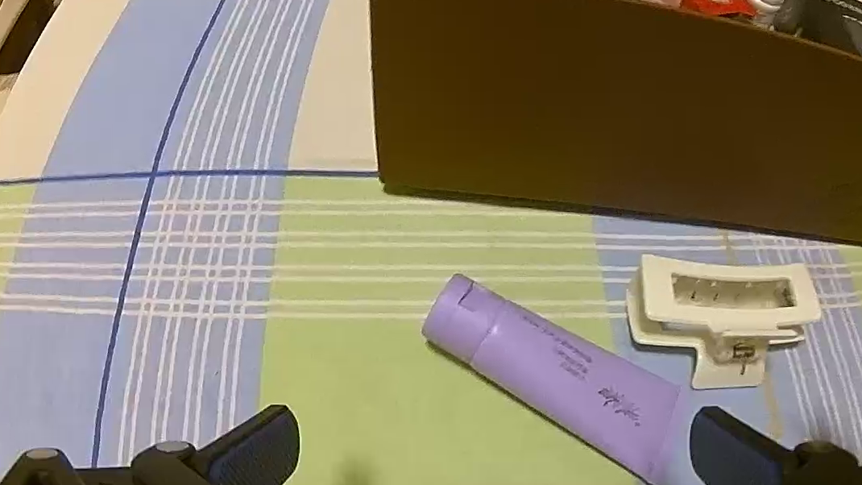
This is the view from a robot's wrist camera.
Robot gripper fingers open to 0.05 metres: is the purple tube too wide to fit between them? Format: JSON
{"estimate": false}
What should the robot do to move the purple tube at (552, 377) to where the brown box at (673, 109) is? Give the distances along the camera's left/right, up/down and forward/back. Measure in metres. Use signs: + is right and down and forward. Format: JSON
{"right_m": 0.047, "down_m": -0.100, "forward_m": 0.000}
